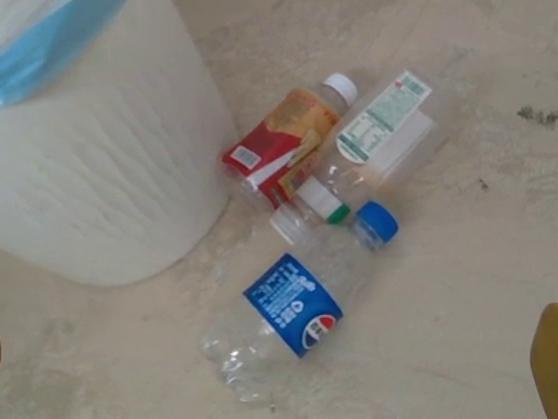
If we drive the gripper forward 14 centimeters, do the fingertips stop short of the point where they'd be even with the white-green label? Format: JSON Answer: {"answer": true}
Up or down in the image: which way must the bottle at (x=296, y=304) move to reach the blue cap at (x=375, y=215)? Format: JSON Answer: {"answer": "up"}
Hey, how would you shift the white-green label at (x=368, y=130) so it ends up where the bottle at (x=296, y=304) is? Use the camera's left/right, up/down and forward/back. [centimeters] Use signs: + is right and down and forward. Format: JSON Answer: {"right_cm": -5.5, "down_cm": 11.1, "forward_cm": -4.5}
